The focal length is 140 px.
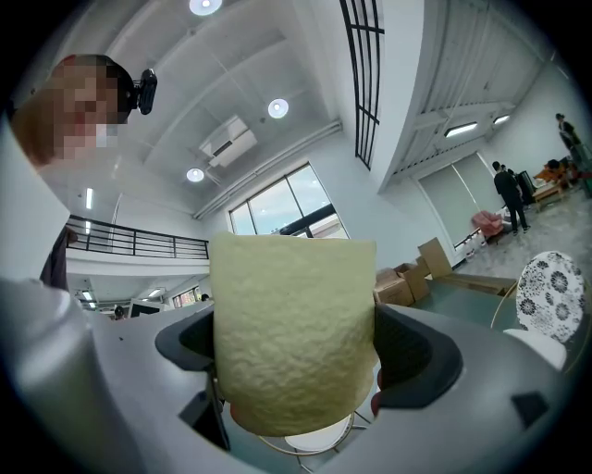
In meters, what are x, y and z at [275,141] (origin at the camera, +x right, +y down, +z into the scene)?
(-0.773, -3.444, 4.499)

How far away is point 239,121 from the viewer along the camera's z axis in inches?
113.34

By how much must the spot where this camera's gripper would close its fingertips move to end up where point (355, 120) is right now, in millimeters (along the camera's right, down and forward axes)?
(1319, -2600, 2338)

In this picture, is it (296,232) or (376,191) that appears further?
(296,232)

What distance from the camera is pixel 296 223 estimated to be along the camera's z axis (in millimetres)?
4209

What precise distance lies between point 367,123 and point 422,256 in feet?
10.370

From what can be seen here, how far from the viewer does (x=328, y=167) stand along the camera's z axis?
388.7 centimetres

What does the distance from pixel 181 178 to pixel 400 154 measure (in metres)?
6.665

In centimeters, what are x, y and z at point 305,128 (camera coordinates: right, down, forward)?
(32.1, -371.8, 413.4)

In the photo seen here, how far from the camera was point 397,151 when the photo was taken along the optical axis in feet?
5.805

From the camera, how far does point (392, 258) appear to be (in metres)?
2.929

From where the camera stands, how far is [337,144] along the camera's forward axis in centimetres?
384.7

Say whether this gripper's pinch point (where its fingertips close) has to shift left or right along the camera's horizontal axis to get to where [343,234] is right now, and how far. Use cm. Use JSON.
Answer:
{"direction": "right", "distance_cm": 129.6}

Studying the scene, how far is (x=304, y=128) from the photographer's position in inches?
163.34

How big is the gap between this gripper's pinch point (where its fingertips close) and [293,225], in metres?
4.139

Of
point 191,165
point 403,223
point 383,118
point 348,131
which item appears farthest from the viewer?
point 191,165

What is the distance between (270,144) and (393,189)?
4306 millimetres

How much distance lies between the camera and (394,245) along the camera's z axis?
2953mm

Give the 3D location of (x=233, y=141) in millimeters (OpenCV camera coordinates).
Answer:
(-1767, -2660, 3301)

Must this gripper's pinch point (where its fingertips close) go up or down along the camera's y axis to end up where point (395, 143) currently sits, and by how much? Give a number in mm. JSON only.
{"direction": "up", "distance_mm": 1461}

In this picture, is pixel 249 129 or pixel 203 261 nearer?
pixel 249 129

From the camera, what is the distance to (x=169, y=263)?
3.149 meters

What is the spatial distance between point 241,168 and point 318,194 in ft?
10.386

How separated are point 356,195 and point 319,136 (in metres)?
2.181

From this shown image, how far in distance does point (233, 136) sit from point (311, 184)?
106.34 inches

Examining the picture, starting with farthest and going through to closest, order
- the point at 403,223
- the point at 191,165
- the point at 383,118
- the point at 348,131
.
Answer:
the point at 191,165
the point at 348,131
the point at 403,223
the point at 383,118

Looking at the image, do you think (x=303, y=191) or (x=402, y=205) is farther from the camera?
(x=303, y=191)
